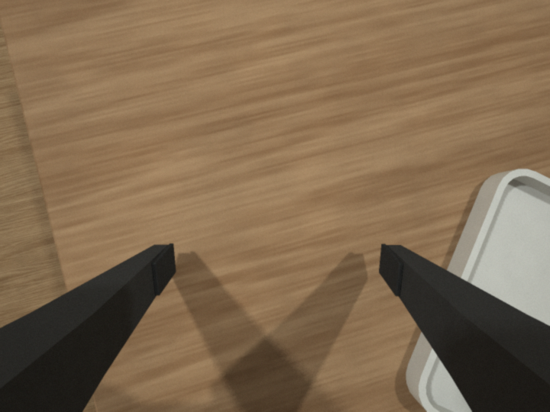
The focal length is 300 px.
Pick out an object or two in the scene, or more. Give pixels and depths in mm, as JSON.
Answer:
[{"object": "tray", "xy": [495, 270], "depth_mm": 168}]

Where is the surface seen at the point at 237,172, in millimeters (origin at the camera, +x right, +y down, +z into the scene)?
(-20, -18, 164)

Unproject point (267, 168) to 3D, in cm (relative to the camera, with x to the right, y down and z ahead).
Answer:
(-0.4, -2.1, 16.5)

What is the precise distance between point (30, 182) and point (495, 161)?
37.56 inches

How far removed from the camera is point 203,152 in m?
0.163

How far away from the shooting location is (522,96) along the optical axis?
0.585 feet

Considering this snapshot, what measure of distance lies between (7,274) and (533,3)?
1.041 meters

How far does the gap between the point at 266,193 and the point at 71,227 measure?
0.336 ft

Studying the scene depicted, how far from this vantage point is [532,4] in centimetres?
18.2

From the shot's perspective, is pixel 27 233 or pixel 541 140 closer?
pixel 541 140

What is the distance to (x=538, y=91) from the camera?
17.9 cm

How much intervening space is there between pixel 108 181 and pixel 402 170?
0.523 ft

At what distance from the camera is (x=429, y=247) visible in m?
0.169

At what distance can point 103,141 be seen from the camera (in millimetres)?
160

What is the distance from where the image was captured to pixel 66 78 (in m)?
0.160

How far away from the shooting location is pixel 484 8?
7.07 inches

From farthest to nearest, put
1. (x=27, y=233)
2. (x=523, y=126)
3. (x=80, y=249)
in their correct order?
(x=27, y=233) > (x=523, y=126) > (x=80, y=249)

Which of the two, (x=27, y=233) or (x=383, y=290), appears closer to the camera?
(x=383, y=290)
